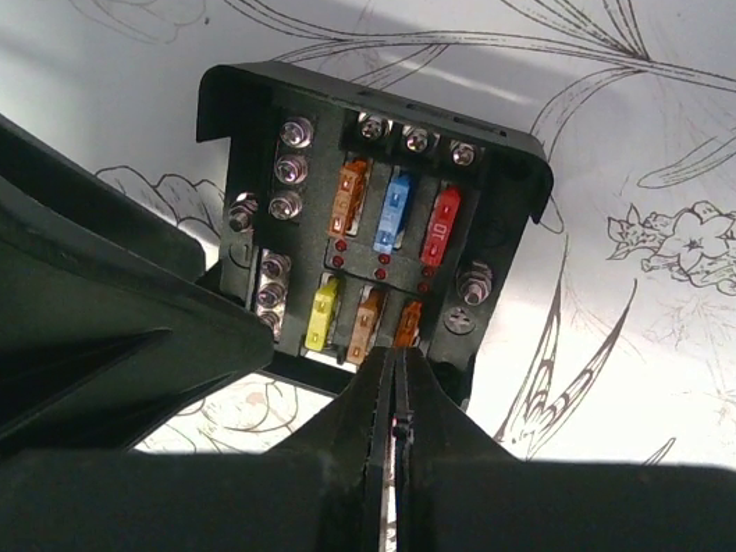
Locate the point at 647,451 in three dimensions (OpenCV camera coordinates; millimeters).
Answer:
(99, 62, 185)

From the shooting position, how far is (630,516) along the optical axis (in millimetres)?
31

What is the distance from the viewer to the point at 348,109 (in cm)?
12.8

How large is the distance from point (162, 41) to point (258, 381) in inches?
4.76

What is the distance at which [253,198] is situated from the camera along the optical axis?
15.4 centimetres

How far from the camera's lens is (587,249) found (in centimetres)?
16.2

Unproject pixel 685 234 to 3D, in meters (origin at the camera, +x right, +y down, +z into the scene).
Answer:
(0.093, -0.012, 0.154)

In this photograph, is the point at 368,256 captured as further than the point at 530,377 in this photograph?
No

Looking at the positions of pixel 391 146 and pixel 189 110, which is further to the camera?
pixel 189 110

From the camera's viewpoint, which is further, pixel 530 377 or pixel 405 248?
pixel 530 377

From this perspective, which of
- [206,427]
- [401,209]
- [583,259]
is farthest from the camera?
[206,427]

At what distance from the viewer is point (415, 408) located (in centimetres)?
9.7

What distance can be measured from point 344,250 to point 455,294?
3.3cm

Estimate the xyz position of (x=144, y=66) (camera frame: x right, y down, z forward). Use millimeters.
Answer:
(-68, -64, 172)

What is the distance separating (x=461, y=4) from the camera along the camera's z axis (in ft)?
0.475

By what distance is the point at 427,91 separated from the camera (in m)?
0.156

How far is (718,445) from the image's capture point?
0.583 feet

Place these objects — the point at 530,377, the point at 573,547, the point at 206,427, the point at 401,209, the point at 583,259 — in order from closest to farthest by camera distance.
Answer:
the point at 573,547 < the point at 401,209 < the point at 583,259 < the point at 530,377 < the point at 206,427

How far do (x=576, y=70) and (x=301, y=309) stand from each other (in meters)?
0.101

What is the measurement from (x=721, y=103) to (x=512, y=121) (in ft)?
0.178

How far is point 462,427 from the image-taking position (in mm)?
88

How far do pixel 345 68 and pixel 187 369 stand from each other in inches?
3.67

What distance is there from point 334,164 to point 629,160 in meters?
0.082
